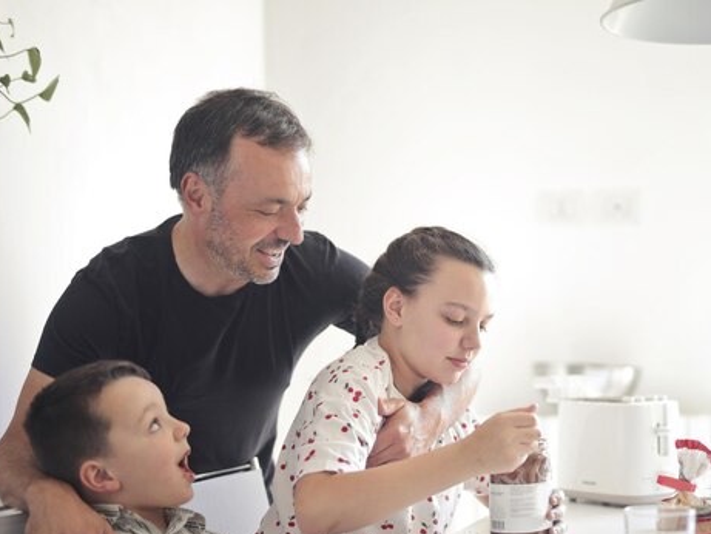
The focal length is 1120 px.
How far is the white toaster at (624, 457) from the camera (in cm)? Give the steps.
Edges: (556, 450), (676, 450)
Physical span ≈ 20.6 cm
Span in the image = 676 - 556 = 120 px
Depth = focal length · physical span / span in the image = 1120 · 20.6 / 120 = 192.3 cm
